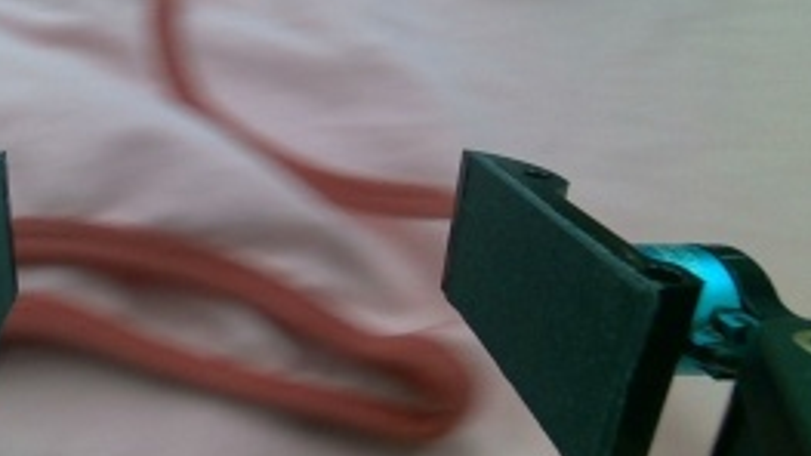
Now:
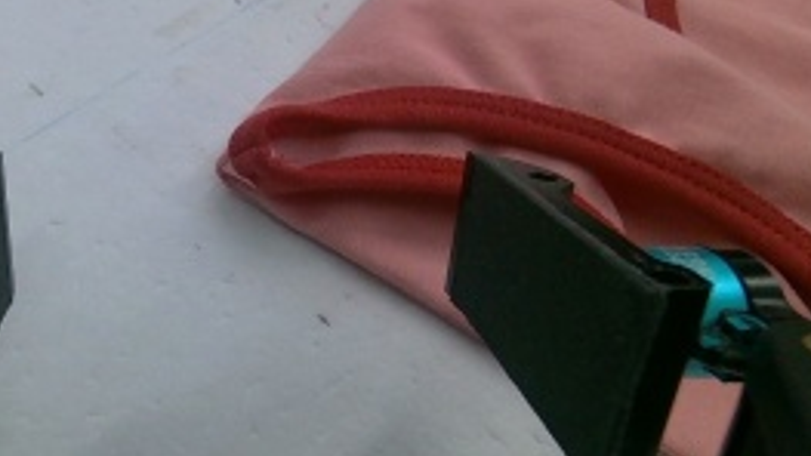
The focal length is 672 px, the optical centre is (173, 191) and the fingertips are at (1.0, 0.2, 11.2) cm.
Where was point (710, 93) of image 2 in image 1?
[159, 160]
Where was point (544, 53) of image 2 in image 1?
[15, 160]
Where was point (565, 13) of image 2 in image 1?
[39, 107]
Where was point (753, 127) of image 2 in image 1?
[197, 184]
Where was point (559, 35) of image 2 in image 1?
[30, 135]
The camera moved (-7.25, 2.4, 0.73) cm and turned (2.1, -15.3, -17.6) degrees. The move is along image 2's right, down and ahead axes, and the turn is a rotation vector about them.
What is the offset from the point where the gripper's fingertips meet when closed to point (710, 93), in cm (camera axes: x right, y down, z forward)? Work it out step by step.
Match in image 1: (159, 160)
Lens distortion: small
Without the rotation = (159, 160) rotated by (-2.1, 15.3, 17.6) degrees = (346, 209)
Parallax in x = 346 - 710 = -364 px
Pixels from centre = 346 - 173 = 173 px
Depth = (focal length * move right - pixels from centre * move ahead) / parallax = (672 * (-7.25) - 173 * 0.73) / (-364) = (-4872 - 126.29) / (-364) = -4998.29 / (-364) = 13.7 cm
Right of the camera: about 11.1 cm
Down from the camera: about -2.0 cm
Offset = (right, down, depth) - fingertips = (11.1, -2.0, 13.7) - (1.0, 0.2, 11.2) = (10.1, -2.2, 2.5) cm
Between the fingers? no
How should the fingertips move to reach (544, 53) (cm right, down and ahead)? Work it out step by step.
Match in image 1: (15, 160)
Lens distortion: small
Without the rotation = (15, 160) rotated by (-2.1, 15.3, 17.6) degrees = (207, 167)
Parallax in x = 207 - 544 = -337 px
Pixels from centre = 207 - 173 = 34 px
Depth = (focal length * move right - pixels from centre * move ahead) / parallax = (672 * (-7.25) - 34 * 0.73) / (-337) = (-4872 - 24.82) / (-337) = -4896.82 / (-337) = 14.5 cm
Right of the camera = (x - centre x) * depth / focal length = (544 - 173) * 14.5 / 672 = 8.0 cm
Down from the camera = (y - centre y) * depth / focal length = (53 - 191) * 14.5 / 672 = -3.0 cm
Offset = (right, down, depth) - fingertips = (8.0, -3.0, 14.5) - (1.0, 0.2, 11.2) = (7.0, -3.2, 3.3) cm
Between the fingers? no
